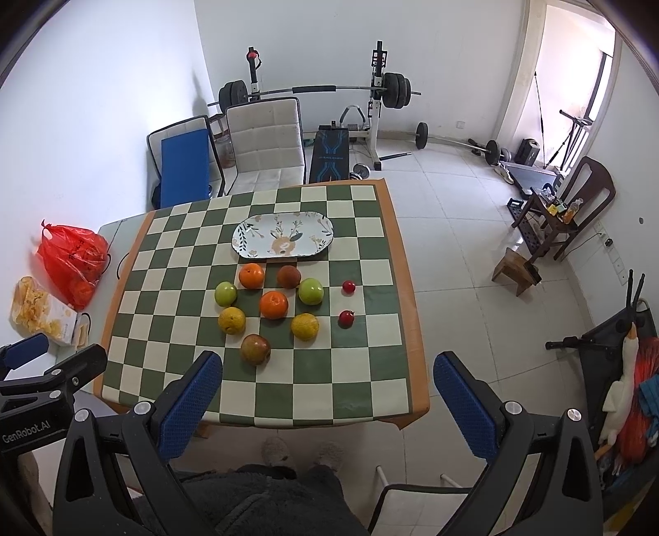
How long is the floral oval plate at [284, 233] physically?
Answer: The estimate for the length of the floral oval plate at [284, 233] is 279 mm.
